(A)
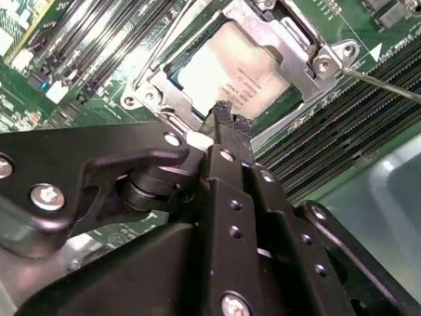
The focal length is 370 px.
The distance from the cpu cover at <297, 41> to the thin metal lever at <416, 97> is 5 cm.
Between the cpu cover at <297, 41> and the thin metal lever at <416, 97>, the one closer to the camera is the thin metal lever.
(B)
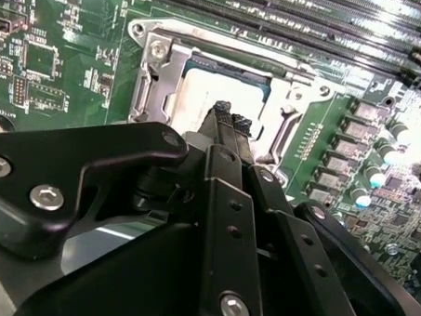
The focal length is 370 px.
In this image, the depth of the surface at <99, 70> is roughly 18 cm.
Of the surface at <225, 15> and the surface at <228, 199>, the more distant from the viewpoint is the surface at <225, 15>.
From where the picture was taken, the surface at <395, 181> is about 20 cm away.
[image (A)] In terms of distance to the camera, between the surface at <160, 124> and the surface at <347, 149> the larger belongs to the surface at <347, 149>.
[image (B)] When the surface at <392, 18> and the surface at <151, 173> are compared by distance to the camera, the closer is the surface at <151, 173>.
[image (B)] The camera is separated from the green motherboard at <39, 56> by 18 cm.
